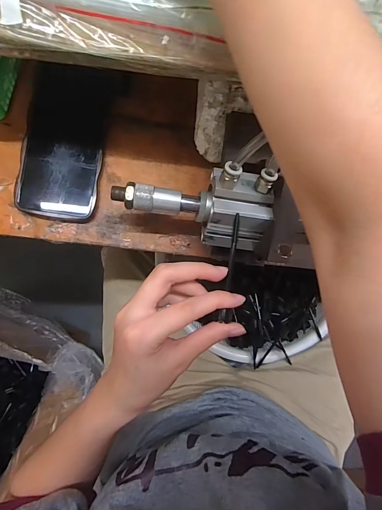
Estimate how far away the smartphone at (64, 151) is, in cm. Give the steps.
Edge pixels: (77, 67), (52, 219)
Actual size parallel to the image plane ~ 16.3 cm
Apparent size = sqrt((77 - 52)**2 + (219 - 67)**2) = 154 px
Focal length ~ 300 px
Depth = focal length * actual size / apparent size = 300 * 16.3 / 154 = 31.8 cm
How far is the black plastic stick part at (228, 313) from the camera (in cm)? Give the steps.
Edge pixels: (238, 213), (220, 322)
Actual size parallel to the image plane ~ 8.9 cm
Apparent size = sqrt((238 - 220)**2 + (322 - 213)**2) = 110 px
Depth = focal length * actual size / apparent size = 300 * 8.9 / 110 = 24.3 cm
